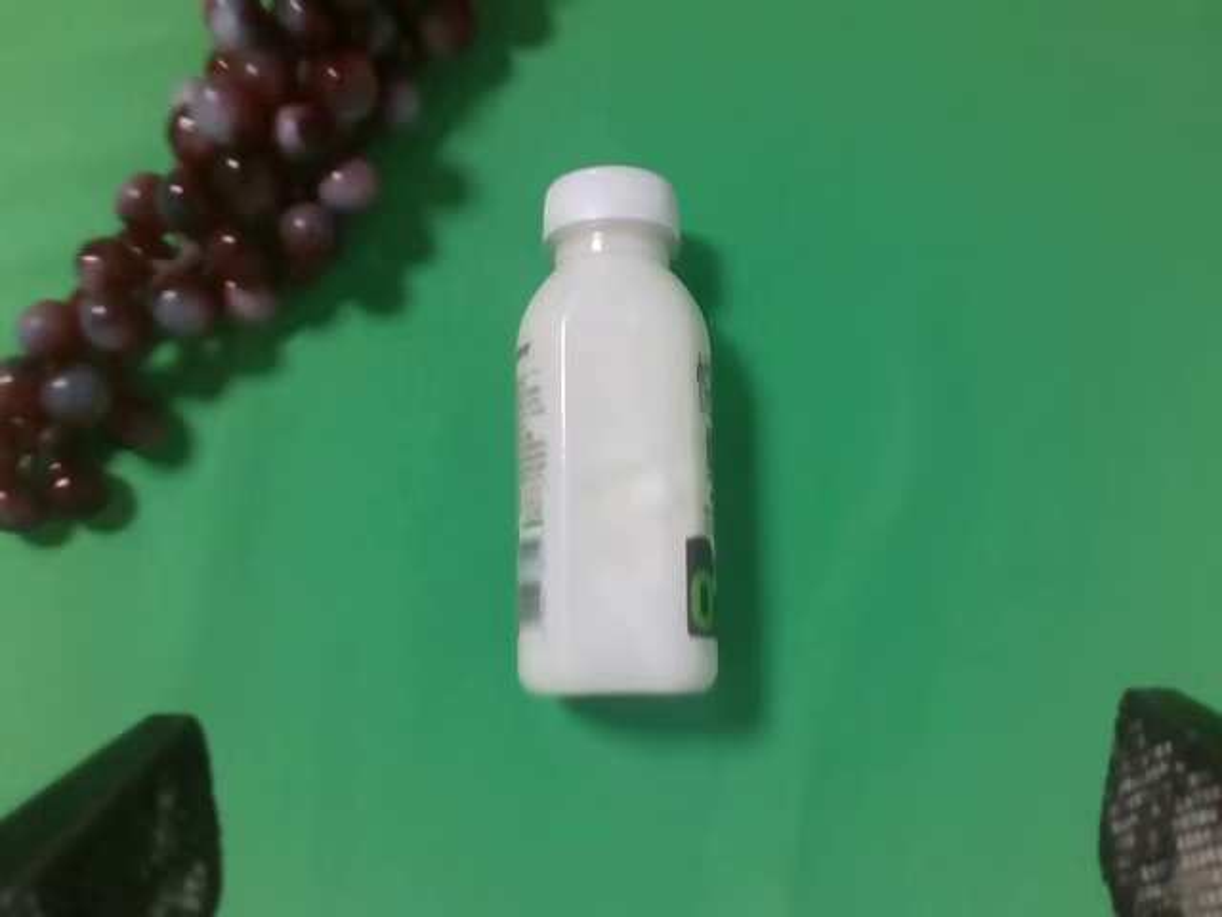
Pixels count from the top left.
Looking at the bottle located at 617,583, how wide is it (centimetres)? Digits only.
5.4
What's the z-distance of the bottle located at 617,583 from the camera (centimetres)? Digits only.
30.6
How long is the bottle located at 617,583 in reality (centimetres)? Digits only.
14.6
